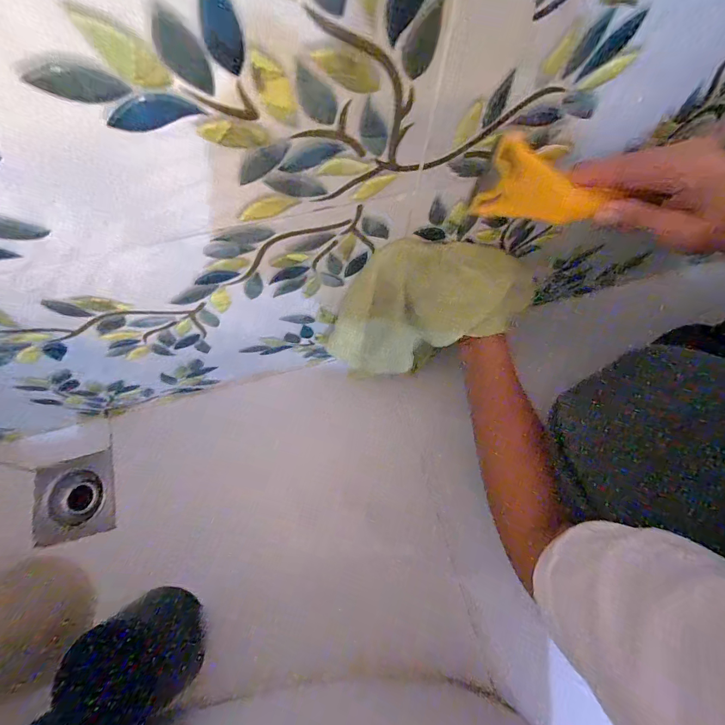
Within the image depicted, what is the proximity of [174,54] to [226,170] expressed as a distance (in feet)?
0.193

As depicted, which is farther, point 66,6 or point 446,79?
point 446,79

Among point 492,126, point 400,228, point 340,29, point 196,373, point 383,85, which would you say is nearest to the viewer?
point 340,29

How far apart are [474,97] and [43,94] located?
20.9cm

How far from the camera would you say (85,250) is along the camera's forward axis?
0.779 ft

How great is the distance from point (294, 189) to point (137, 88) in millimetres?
95

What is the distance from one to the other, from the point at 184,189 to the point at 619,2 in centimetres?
24.8

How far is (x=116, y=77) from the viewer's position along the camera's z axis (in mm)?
156

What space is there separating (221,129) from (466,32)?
12.9cm

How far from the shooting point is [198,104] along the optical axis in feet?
0.573

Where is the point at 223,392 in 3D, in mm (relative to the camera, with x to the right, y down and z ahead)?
(-211, 45, 560)

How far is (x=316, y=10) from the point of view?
0.154 m

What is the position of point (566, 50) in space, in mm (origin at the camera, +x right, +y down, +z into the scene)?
(111, -169, 200)

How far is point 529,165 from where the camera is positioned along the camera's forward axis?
0.247m

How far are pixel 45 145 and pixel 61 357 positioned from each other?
24.1 cm

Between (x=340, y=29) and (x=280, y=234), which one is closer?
(x=340, y=29)

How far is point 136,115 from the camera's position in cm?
17.2

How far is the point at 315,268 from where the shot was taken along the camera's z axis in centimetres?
32.4

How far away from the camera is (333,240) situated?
0.296 meters

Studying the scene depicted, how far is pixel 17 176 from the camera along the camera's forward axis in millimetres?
183

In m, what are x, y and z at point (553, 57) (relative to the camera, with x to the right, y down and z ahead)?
(0.104, -0.167, 0.201)

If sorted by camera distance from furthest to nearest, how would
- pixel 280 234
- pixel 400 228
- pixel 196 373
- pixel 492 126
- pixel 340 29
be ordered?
pixel 196 373 → pixel 400 228 → pixel 280 234 → pixel 492 126 → pixel 340 29

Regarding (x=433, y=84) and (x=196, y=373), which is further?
(x=196, y=373)
